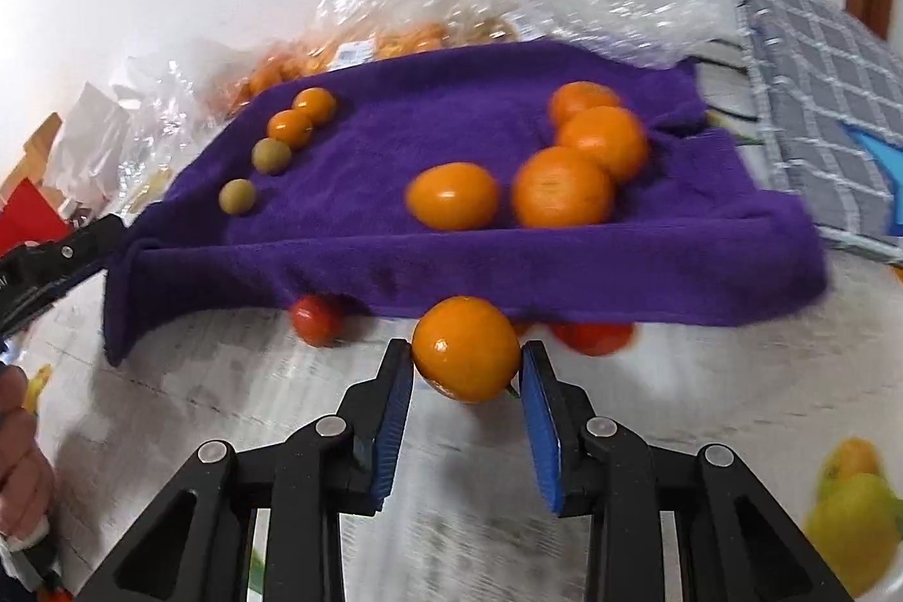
If we want the small red fruit at column 316, row 319 and the orange at column 463, row 342 less likely to touch, which way should the small red fruit at column 316, row 319 be nudged sideways in the picture, right or left?
a) right
b) left

b)

With sorted(objs, key=lambda o: -o.x), would the small red fruit at column 316, row 319 appear after or before a detection at the image's centre column?
a) before
b) after

b)

